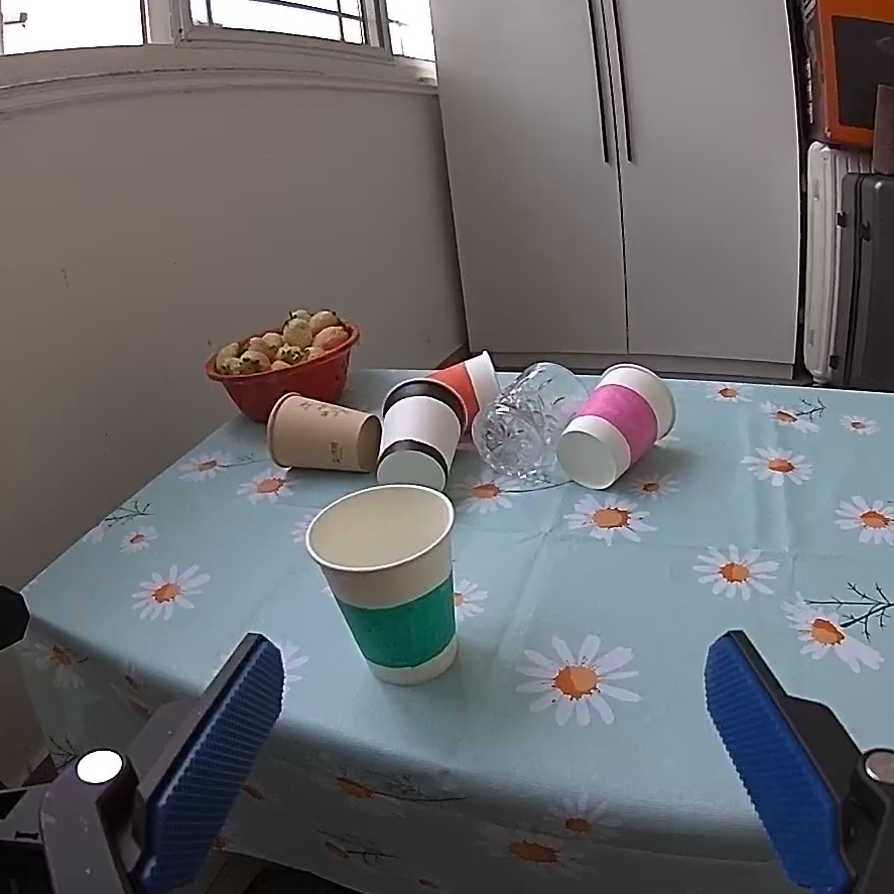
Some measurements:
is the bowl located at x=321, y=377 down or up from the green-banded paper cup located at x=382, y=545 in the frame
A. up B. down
A. up
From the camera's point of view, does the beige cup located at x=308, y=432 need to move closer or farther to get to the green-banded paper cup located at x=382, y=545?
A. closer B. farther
A. closer
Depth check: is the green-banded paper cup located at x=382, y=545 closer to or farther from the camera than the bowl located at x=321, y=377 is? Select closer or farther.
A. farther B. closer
B. closer
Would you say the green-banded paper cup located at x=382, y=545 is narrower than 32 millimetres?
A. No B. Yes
A. No
